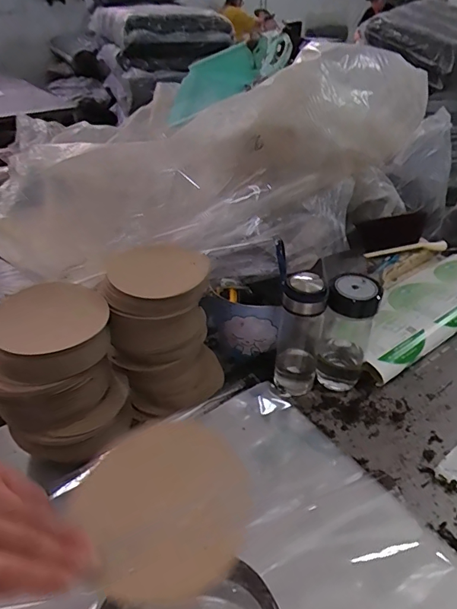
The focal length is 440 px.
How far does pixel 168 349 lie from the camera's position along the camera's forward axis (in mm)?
609

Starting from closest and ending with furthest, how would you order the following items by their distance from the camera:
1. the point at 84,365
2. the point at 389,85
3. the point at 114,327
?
the point at 84,365
the point at 114,327
the point at 389,85

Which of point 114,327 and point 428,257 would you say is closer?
point 114,327

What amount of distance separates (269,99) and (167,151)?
22.2 cm

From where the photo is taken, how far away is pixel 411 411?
678 millimetres

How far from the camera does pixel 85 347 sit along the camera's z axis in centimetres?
51.9

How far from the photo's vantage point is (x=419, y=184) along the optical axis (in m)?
1.079

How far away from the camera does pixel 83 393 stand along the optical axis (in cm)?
54.7

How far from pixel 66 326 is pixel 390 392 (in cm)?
50.3

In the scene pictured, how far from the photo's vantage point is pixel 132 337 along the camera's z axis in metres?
0.583

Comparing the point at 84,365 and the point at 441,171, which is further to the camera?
the point at 441,171

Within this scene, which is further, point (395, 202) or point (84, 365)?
point (395, 202)

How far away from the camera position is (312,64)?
88.6cm

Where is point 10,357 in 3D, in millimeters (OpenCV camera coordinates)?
(-251, 61, 506)

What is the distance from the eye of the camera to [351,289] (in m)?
0.625

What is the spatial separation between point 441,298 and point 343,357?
0.272 metres

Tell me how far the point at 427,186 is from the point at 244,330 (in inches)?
26.73

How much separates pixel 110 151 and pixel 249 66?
1.985ft

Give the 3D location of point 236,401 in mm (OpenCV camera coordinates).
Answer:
(13, 152, 689)

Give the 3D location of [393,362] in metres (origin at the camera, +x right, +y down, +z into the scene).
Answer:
(0.273, 0.096, 0.726)

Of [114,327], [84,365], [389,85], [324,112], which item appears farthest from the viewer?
[389,85]

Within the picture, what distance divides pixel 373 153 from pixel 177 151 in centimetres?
46.9

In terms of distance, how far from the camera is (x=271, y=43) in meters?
1.060
